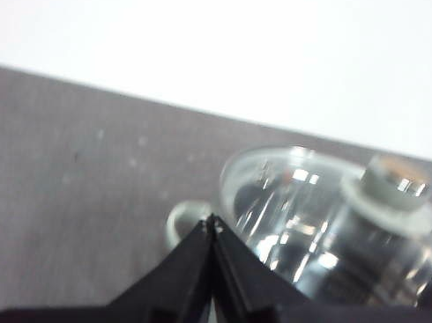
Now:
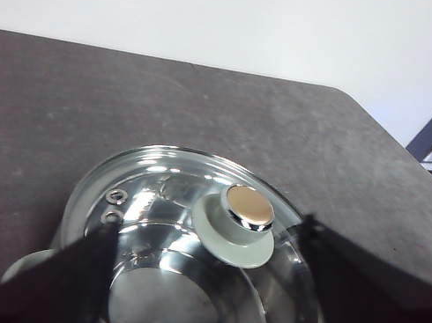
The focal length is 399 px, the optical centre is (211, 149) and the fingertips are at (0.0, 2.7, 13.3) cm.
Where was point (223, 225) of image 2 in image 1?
[377, 192]
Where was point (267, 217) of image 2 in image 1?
[423, 181]
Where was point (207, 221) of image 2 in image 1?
[360, 192]
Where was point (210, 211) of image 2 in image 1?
[361, 185]
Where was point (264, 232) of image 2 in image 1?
[423, 200]
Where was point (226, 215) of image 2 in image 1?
[380, 182]
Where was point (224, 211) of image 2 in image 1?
[377, 180]
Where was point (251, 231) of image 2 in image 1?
[408, 196]
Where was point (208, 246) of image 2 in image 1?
[363, 212]
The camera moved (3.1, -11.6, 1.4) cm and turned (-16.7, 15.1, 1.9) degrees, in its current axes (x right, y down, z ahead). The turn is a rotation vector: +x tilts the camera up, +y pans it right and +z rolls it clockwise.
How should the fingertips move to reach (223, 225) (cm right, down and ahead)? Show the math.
Same point in image 1: (377, 192)
Lens distortion: small
Corrected for the turn = (377, 192) rotated by (16.7, -15.1, -1.9) degrees = (263, 72)
Parallax in y = 72 - 225 = -153 px
Pixels from centre = 72 - 149 = -77 px
Depth = (focal length × move down - pixels from centre × move ahead) / parallax = (399 × (-11.6) - (-77) × 1.4) / (-153) = (-4628.4 - (-107.8)) / (-153) = -4520.6 / (-153) = 29.5 cm
Right of the camera = (x - centre x) × depth / focal length = (223 - 211) × 29.5 / 399 = 0.9 cm
Down from the camera = (y - centre y) × depth / focal length = (225 - 149) × 29.5 / 399 = 5.6 cm
From the fingertips = (right, down, depth) - fingertips = (0.9, 5.6, 29.5) - (0.0, 2.7, 13.3) = (0.9, 2.9, 16.2) cm
Would closing now pinch that exact spot? no
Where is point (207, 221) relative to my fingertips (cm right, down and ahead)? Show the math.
Same point in image 1: (360, 192)
Lens distortion: small
Corrected for the turn = (360, 192) rotated by (16.7, -15.1, -1.9) degrees = (248, 72)
Parallax in y = 72 - 221 = -149 px
Pixels from centre = 72 - 149 = -77 px
Depth = (focal length × move down - pixels from centre × move ahead) / parallax = (399 × (-11.6) - (-77) × 1.4) / (-149) = (-4628.4 - (-107.8)) / (-149) = -4520.6 / (-149) = 30.3 cm
Right of the camera = (x - centre x) × depth / focal length = (207 - 211) × 30.3 / 399 = -0.3 cm
Down from the camera = (y - centre y) × depth / focal length = (221 - 149) × 30.3 / 399 = 5.5 cm
From the fingertips = (right, down, depth) - fingertips = (-0.3, 5.5, 30.3) - (0.0, 2.7, 13.3) = (-0.3, 2.8, 17.0) cm
Would closing now pinch that exact spot? no
